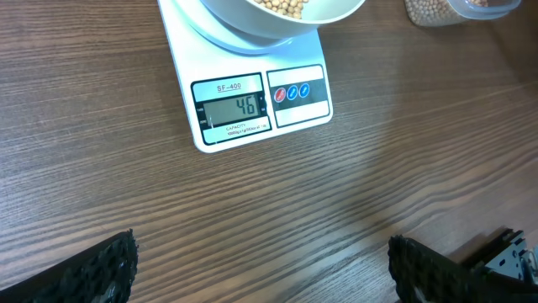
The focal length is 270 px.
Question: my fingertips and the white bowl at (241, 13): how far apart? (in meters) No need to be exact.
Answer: 0.16

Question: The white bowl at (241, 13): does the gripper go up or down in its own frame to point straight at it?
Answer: up

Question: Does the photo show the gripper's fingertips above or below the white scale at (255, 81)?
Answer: below

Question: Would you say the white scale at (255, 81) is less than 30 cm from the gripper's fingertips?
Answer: yes

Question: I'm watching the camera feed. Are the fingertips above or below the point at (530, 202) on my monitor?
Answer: below

